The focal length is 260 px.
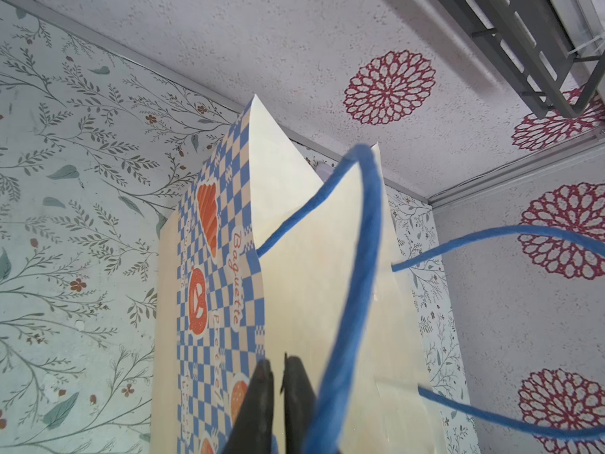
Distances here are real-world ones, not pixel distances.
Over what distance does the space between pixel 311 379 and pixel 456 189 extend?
31.52 inches

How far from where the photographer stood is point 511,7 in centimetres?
34.9

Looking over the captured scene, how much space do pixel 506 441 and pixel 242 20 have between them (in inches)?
39.59

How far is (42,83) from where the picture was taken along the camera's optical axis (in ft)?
1.054

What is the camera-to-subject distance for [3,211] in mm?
266

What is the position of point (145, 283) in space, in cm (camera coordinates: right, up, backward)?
(-20.6, -6.9, -33.1)

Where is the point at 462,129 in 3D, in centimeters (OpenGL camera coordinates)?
(37.0, 21.4, -64.6)

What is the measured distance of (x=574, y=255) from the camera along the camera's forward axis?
2.138ft

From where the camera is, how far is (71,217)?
30.2 centimetres

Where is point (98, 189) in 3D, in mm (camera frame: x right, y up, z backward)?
(-270, 46, -327)

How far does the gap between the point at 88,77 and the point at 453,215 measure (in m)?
0.967

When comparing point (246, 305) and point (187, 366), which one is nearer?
point (246, 305)

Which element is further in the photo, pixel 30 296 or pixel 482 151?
pixel 482 151

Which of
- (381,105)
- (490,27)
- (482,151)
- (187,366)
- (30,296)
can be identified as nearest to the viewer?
(187,366)

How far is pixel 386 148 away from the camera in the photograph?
2.314 feet

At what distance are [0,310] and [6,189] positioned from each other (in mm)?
127

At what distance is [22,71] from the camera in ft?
1.020

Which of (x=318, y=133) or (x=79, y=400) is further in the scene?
(x=318, y=133)

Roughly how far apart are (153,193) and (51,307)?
0.173m

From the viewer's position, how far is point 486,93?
0.557 m

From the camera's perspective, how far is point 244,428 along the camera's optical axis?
6.3 cm

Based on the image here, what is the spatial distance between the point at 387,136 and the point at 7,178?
2.244ft

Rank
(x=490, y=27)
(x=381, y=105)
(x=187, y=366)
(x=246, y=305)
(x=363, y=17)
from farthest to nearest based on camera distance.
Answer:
1. (x=381, y=105)
2. (x=363, y=17)
3. (x=490, y=27)
4. (x=187, y=366)
5. (x=246, y=305)
